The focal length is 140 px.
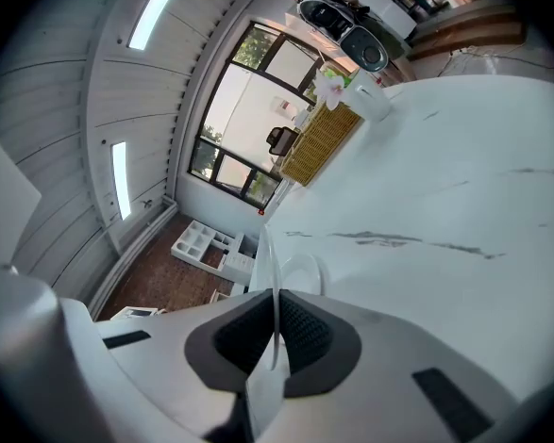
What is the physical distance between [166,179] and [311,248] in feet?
13.11

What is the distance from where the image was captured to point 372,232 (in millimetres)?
149

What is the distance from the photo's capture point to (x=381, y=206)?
150 mm

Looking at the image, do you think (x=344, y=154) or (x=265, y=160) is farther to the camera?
(x=265, y=160)

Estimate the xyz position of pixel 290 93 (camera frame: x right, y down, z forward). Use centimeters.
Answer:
(23.9, -237.3, 210.4)

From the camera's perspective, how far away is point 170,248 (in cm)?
280.4

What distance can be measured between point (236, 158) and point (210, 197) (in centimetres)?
113.3

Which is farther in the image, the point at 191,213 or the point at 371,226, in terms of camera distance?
the point at 191,213

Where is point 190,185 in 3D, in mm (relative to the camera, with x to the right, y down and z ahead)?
(-2129, -890, 3126)

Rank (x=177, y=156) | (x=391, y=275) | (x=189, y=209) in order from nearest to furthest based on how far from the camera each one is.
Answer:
1. (x=391, y=275)
2. (x=177, y=156)
3. (x=189, y=209)

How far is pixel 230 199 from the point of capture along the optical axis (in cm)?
332.7

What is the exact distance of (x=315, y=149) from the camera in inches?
13.99

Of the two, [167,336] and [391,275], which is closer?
[167,336]

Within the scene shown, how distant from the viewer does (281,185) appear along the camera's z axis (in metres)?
3.06

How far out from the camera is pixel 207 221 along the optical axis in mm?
3661

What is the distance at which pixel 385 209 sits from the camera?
14.3 cm

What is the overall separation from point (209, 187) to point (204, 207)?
0.58m

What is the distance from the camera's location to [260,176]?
3.22 meters

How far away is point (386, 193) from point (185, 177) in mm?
3849

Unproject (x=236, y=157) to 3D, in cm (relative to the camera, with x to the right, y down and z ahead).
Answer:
(-90.1, -141.2, 293.9)

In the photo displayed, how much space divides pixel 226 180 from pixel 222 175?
14.6 cm

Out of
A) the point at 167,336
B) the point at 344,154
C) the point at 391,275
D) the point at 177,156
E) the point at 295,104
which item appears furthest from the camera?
the point at 177,156

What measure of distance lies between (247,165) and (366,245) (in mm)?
3250
